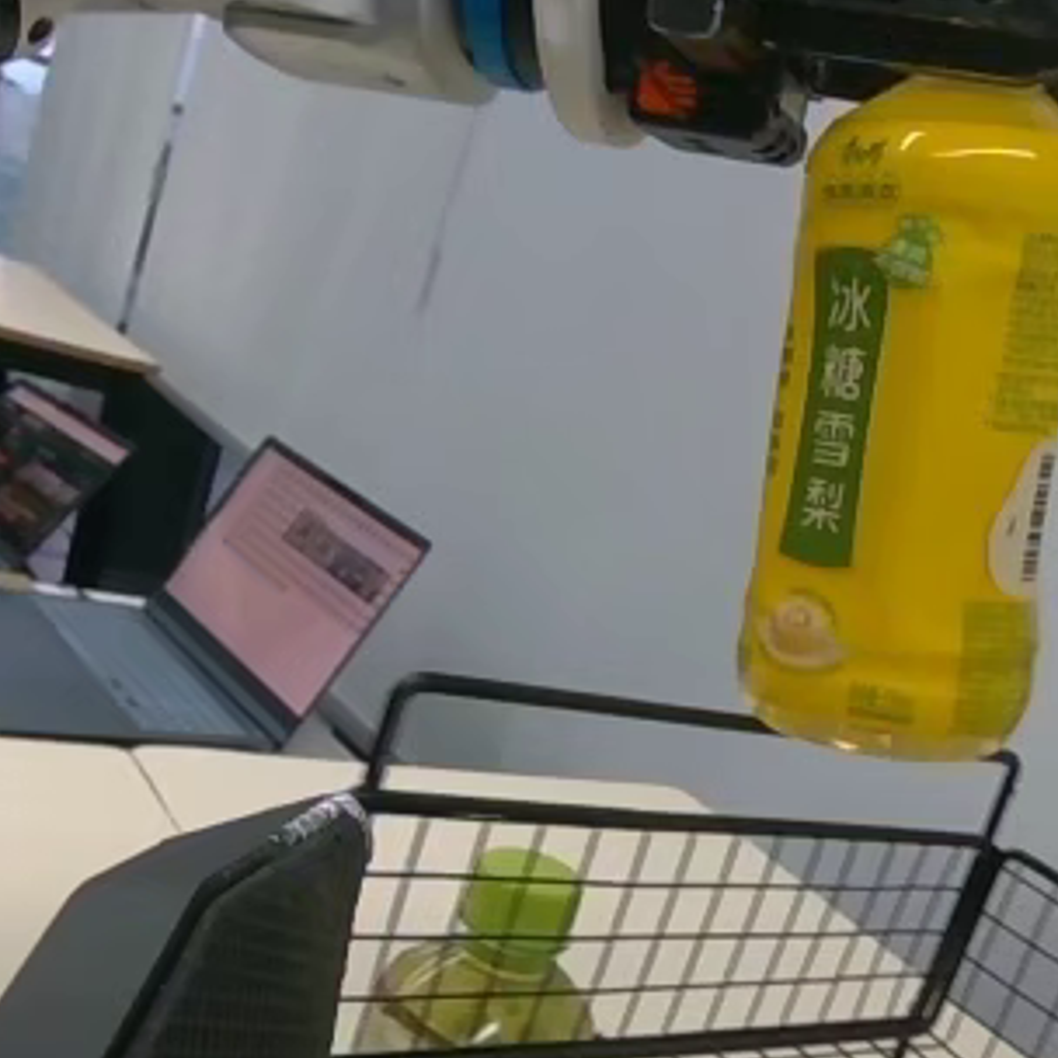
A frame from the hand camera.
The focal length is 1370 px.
Camera-frame coordinates of the yellow bottle (x right, y up, z backward), in inches? (1.3, 2.8, -8.5)
x, y, z in inches of the laptop relative to the camera (x right, y up, z backward)? (-14.3, 4.8, -43.8)
